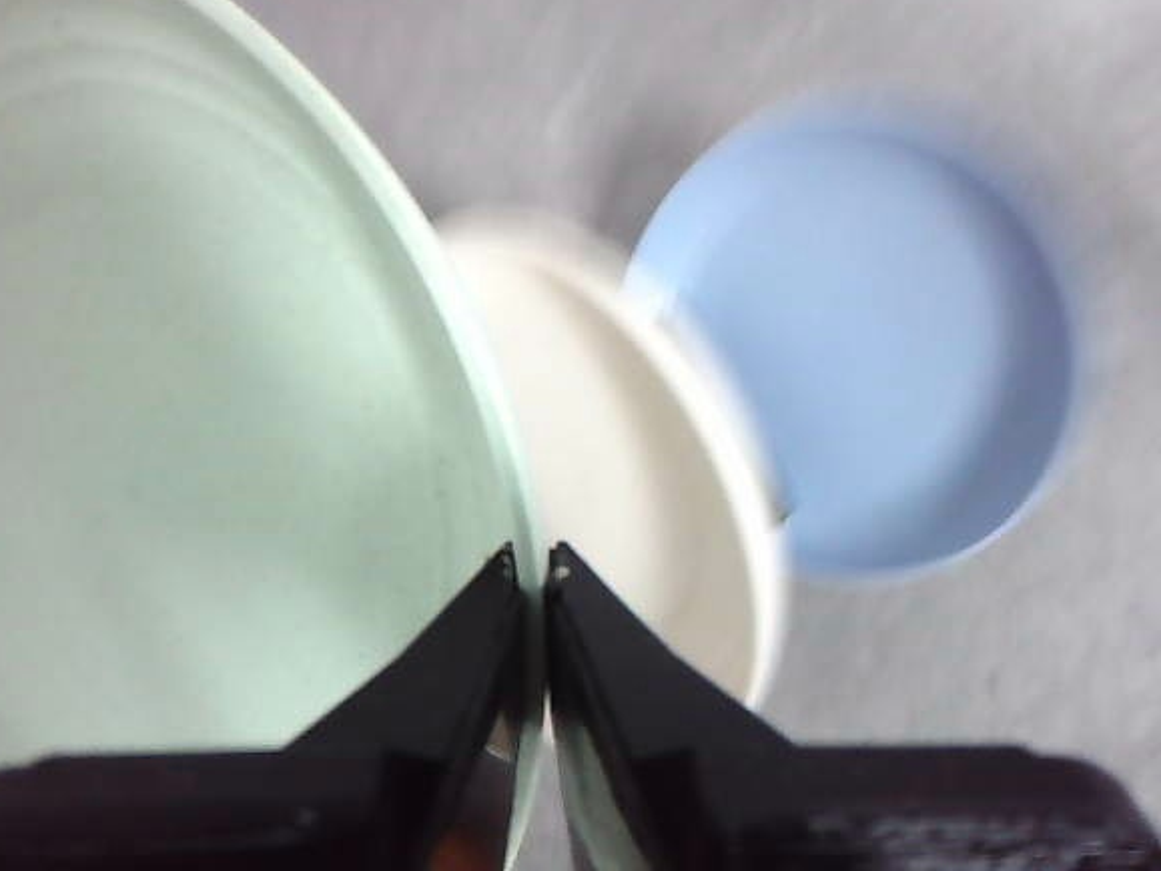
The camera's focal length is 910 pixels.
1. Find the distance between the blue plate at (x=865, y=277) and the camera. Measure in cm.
approximately 38.9 centimeters
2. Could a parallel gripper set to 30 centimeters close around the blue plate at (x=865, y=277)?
yes
